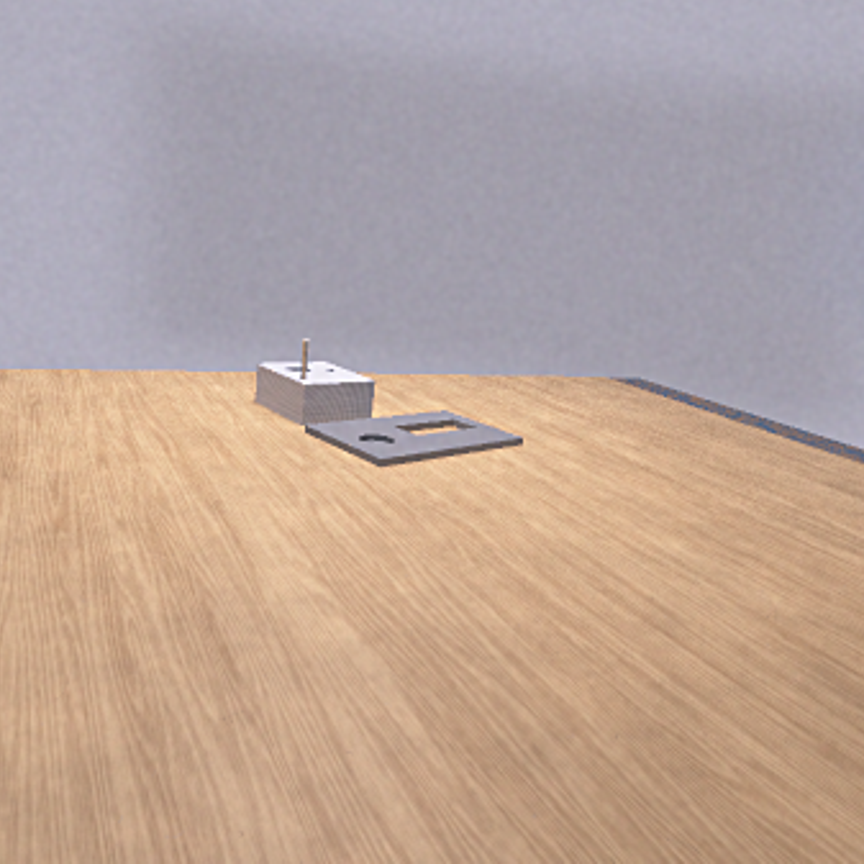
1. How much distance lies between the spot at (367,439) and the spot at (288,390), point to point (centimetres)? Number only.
12
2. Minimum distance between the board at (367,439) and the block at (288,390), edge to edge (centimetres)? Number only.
2
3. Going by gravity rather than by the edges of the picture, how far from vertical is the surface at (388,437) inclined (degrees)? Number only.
88
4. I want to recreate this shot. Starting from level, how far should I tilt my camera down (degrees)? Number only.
15
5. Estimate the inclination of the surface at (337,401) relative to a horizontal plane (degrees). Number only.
90
